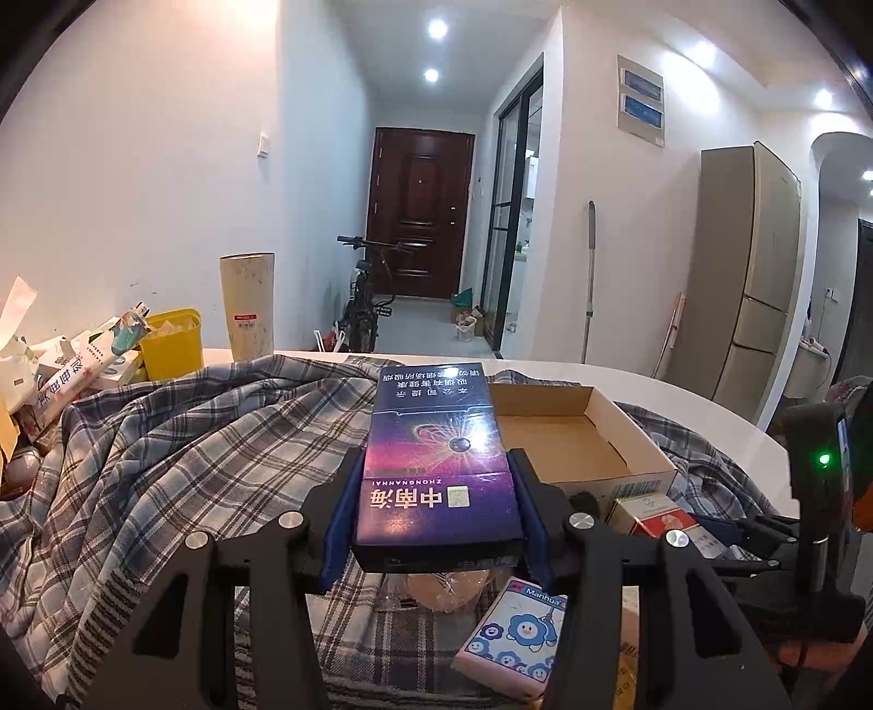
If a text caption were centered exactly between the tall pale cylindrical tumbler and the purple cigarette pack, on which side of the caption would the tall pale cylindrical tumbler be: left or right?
left
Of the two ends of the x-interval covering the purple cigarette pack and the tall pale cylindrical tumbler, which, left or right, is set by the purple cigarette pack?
right
